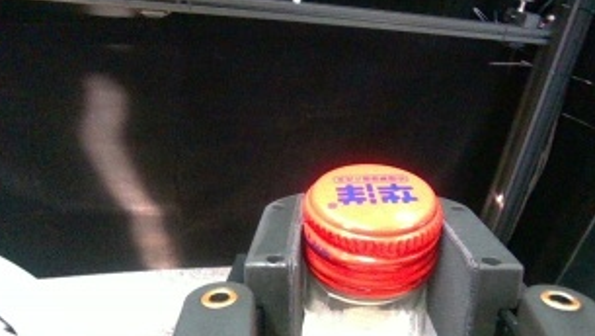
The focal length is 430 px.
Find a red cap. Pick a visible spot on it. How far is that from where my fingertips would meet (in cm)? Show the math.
Where the fingertips would meet: at (354, 237), depth ~ 11.2 cm
Red cap: at (371, 210), depth ~ 8.7 cm
Ahead = object depth - fingertip depth = 8.7 - 11.2 = -2.5 cm
Right of the fingertips ~ 0.1 cm
Down from the fingertips ~ -0.7 cm
Straight-line distance = sqrt(ahead**2 + right**2 + down**2) = sqrt((-2.5)**2 + 0.1**2 + (-0.7)**2) = 2.6 cm
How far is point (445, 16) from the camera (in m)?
1.148
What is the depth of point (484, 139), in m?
1.379
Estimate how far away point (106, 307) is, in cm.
119.5
